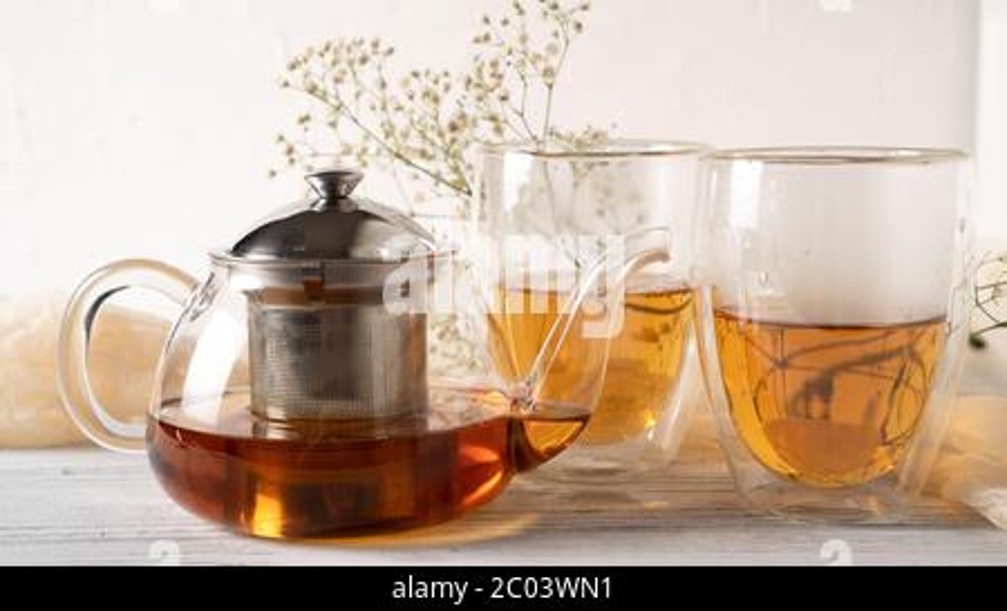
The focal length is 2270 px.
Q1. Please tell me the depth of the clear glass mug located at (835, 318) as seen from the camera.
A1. about 74.9 cm

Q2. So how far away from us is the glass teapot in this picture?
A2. about 73.3 cm

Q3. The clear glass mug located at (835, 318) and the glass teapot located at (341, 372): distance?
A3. about 16.4 cm

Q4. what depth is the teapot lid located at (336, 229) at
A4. about 74.0 cm

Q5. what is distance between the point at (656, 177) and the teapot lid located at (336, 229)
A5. about 12.2 cm

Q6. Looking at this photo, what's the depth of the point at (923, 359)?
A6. about 76.2 cm

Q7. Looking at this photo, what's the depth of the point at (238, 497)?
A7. about 74.1 cm

